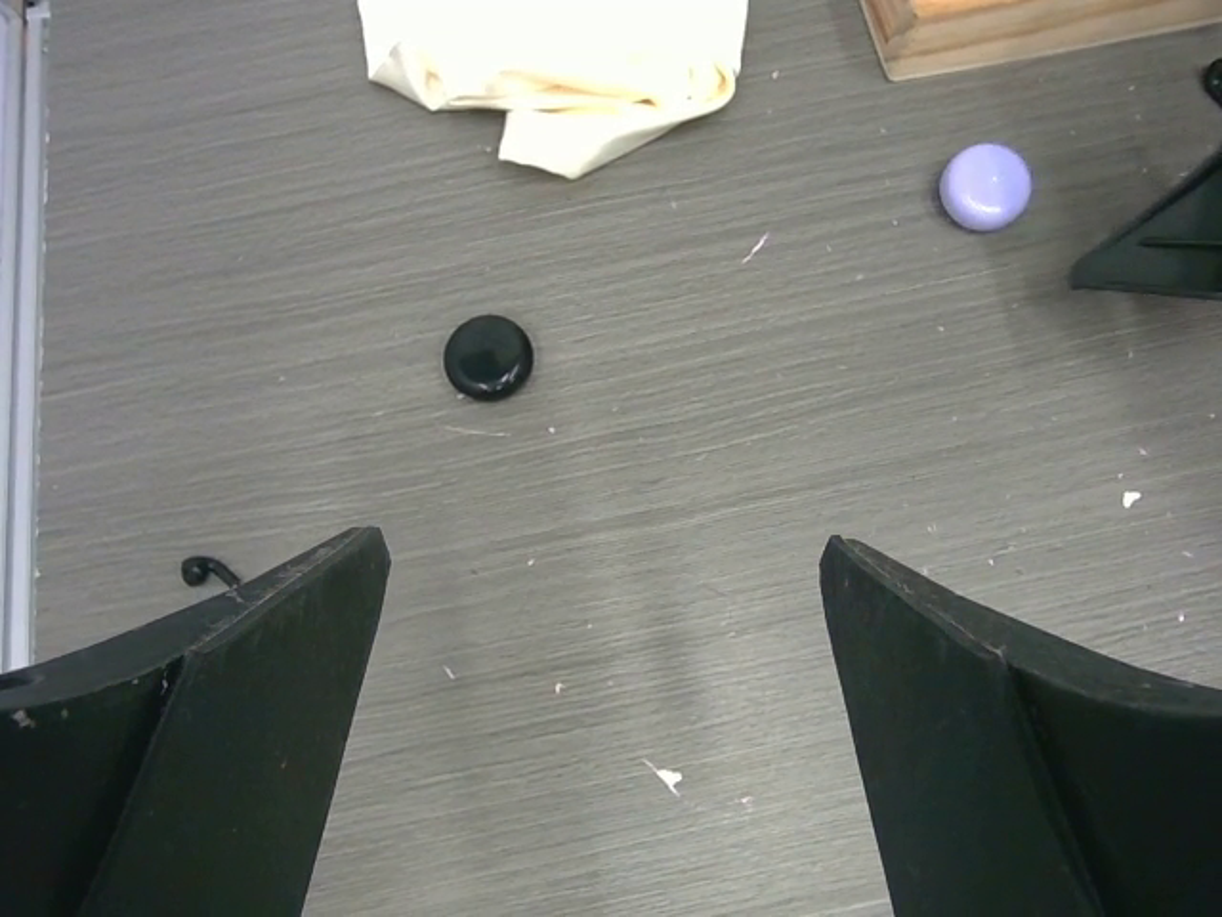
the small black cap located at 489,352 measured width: 4.8 centimeters.
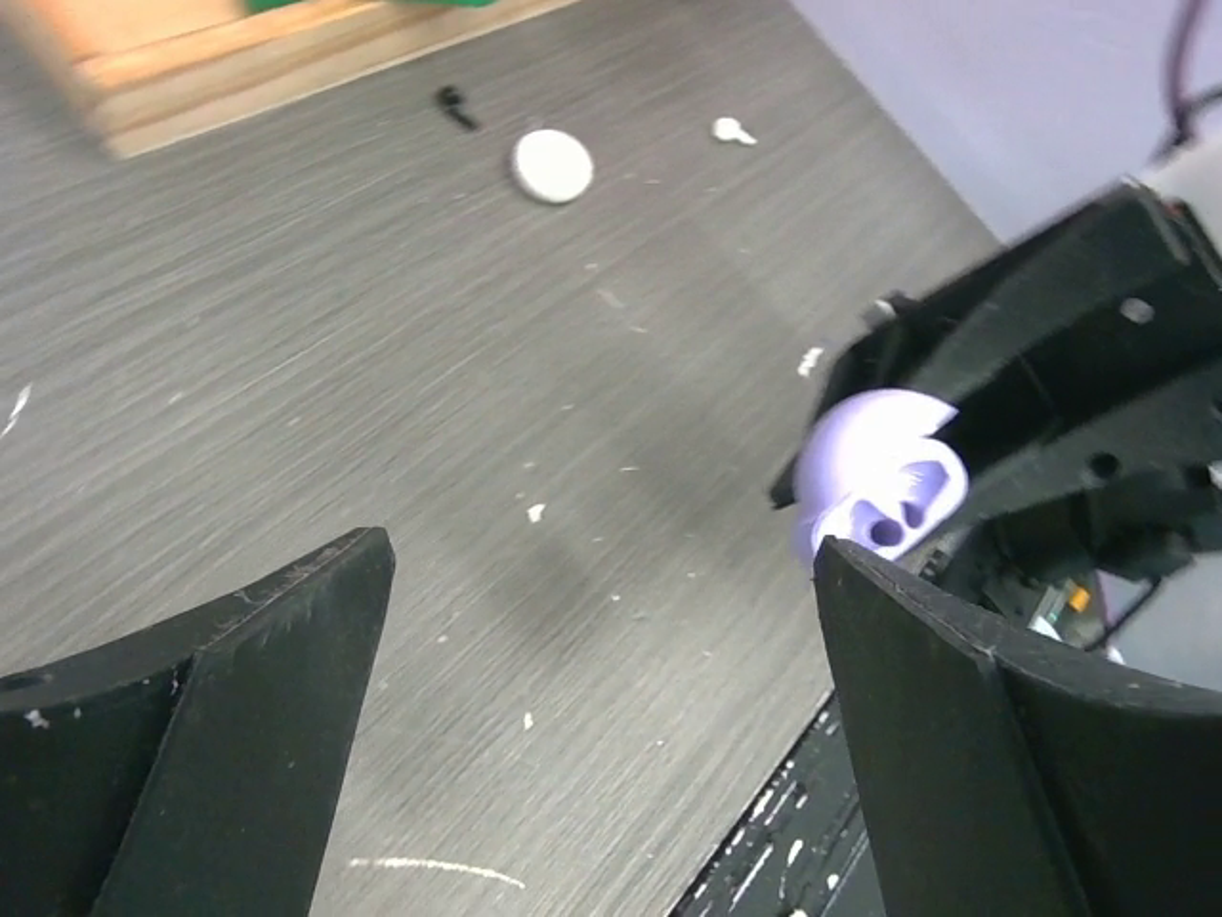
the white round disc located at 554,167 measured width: 5.2 centimeters.
